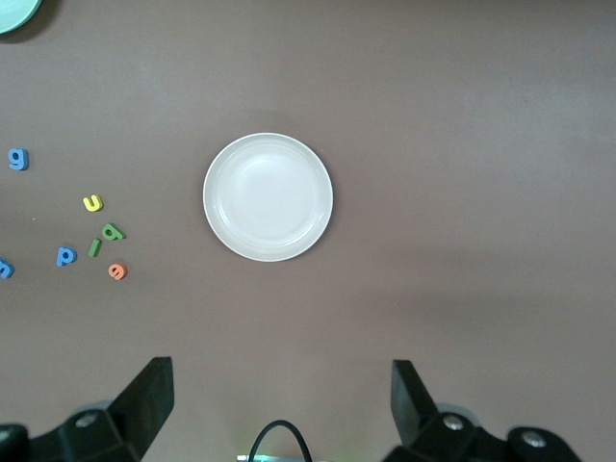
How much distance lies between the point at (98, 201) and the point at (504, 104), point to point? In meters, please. 0.653 meters
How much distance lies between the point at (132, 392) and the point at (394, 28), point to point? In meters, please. 0.578 meters
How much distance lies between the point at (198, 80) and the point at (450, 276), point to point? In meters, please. 0.507 meters
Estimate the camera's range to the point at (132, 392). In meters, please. 0.121 meters
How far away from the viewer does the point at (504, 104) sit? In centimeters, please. 56.1 centimeters
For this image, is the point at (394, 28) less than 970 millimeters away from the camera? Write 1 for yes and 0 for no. 1
